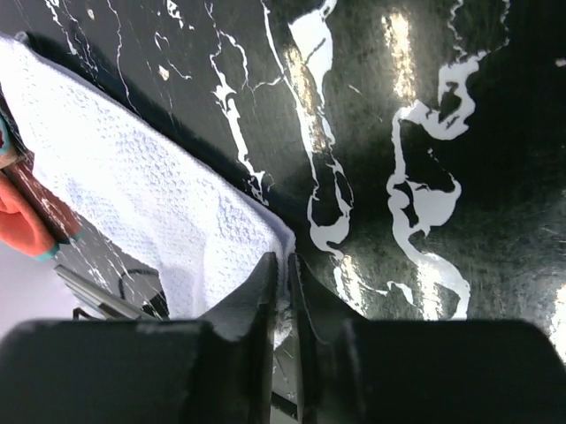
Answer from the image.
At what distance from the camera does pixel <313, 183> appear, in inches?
5.3 inches.
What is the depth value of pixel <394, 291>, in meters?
0.142 meters, roughly.
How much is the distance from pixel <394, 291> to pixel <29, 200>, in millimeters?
They're about 526 millimeters apart.
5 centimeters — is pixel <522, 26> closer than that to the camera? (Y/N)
N.
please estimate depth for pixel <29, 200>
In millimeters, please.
The camera is 477 millimeters from pixel <29, 200>.
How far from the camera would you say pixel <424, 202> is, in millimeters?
Around 111 millimeters.
